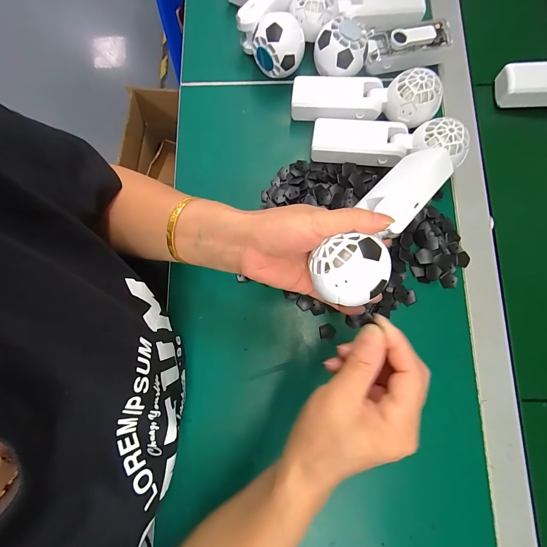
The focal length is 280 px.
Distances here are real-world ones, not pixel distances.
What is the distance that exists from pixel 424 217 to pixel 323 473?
0.950 feet

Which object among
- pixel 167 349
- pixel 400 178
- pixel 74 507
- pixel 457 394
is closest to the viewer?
pixel 74 507

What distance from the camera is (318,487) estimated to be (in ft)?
0.621

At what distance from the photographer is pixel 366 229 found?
0.209 m

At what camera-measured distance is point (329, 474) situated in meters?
0.184

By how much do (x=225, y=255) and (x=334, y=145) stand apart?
0.659 ft

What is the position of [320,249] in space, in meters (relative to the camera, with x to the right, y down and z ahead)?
(0.036, -0.018, 0.215)

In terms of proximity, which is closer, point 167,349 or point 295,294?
point 167,349

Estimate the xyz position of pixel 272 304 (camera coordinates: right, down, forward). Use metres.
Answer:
(-0.002, 0.036, 0.331)

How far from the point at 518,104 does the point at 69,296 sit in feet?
1.751

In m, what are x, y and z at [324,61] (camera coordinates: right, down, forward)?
(0.062, -0.255, 0.340)

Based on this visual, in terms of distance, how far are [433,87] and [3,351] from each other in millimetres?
429

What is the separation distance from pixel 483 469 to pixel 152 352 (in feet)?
1.165

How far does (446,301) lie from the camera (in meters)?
0.329

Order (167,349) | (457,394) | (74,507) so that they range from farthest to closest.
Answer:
(457,394)
(167,349)
(74,507)

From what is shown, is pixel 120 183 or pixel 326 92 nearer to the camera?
pixel 120 183

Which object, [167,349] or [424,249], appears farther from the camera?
[424,249]

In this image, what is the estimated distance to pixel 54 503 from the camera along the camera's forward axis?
147 mm

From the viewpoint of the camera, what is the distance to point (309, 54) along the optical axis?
377 millimetres

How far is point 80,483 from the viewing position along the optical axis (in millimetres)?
160

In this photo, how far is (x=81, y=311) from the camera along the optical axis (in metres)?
0.170

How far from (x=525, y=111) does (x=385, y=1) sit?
0.233 metres

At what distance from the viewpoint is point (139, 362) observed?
0.190 meters
